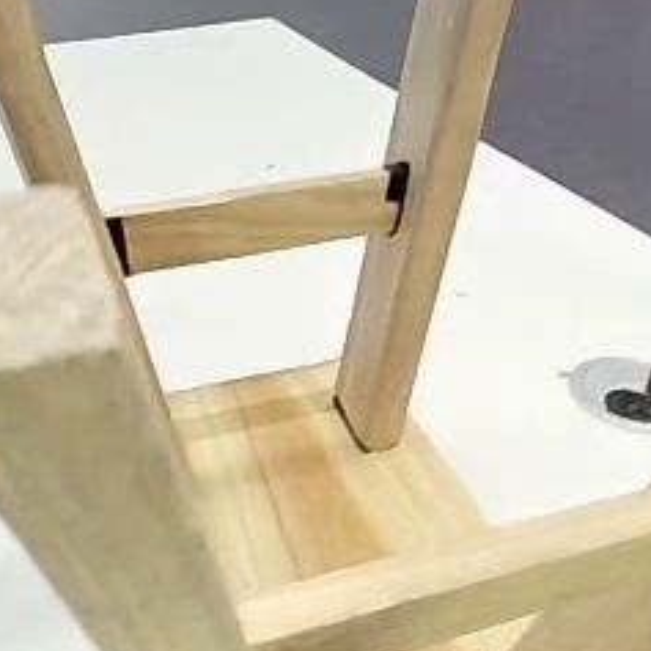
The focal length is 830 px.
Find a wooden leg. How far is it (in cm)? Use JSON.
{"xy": [460, 15], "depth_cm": 22.4}
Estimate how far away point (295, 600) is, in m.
0.15
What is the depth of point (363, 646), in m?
0.15
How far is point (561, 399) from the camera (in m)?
0.40
